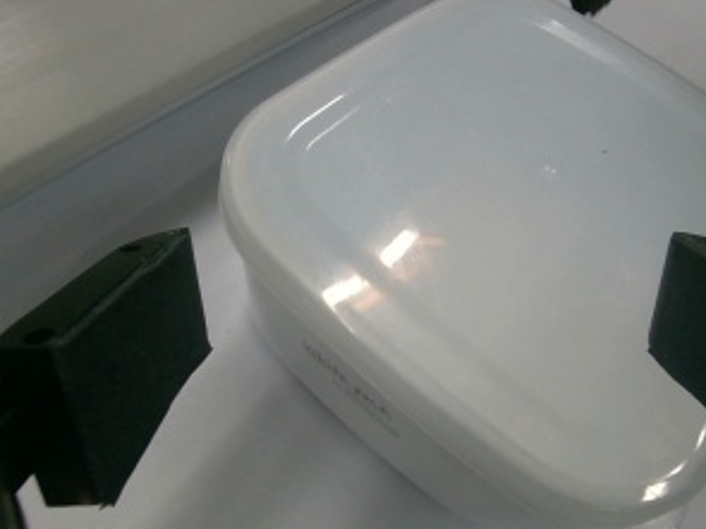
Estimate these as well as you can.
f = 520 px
The depth of point (460, 501) is 13.6 centimeters.
The camera is separated from point (278, 82) by 21.4 centimeters.
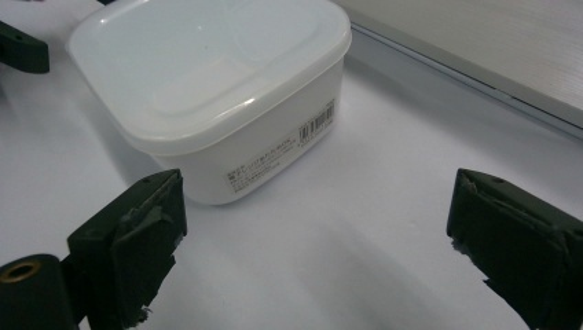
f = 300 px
The depth of the container seen at (212, 88) is 12.2 centimeters.
The camera is separated from point (413, 231) by 14.5 centimeters.
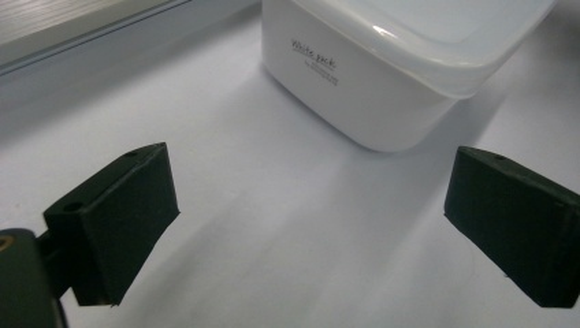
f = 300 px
The depth of the container seen at (383, 74) is 11.5 centimeters.
The camera is separated from point (437, 161) by 15.8 centimeters.
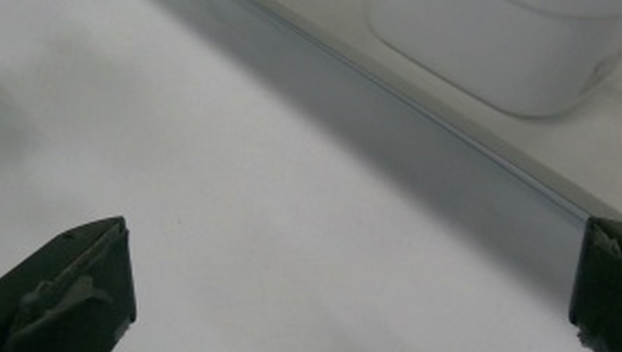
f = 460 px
The depth of point (128, 33) is 29.6 centimeters.
The camera is separated from the container seen at (520, 26) by 18.0 centimeters.
